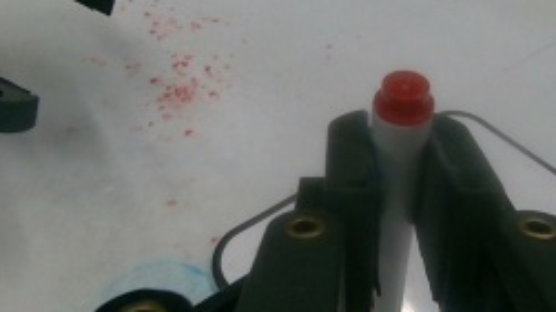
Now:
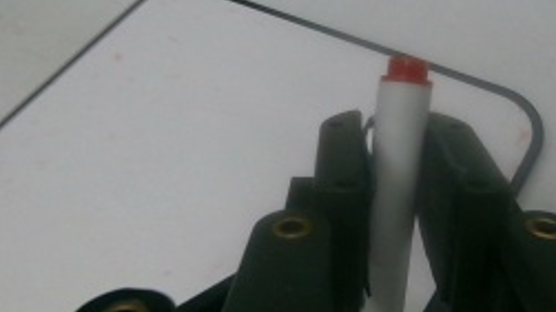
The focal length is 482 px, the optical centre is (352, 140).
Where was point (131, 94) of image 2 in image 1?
hidden
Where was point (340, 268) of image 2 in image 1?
on the gripper
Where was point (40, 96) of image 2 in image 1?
hidden
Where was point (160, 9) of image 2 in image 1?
hidden
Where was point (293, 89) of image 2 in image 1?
out of view
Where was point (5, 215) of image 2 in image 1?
hidden
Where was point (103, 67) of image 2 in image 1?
hidden
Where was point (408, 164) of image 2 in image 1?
moved
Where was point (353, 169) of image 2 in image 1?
on the gripper
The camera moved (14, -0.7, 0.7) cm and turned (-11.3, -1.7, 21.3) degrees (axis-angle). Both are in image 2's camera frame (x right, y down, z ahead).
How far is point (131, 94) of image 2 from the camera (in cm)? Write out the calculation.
Match in image 1: hidden, so can't triangulate
Depth by eye ≈ 20.6 cm
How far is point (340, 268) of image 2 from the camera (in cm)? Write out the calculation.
Match in image 1: it moves with the camera, so can't triangulate
Depth by eye ≈ 8.1 cm
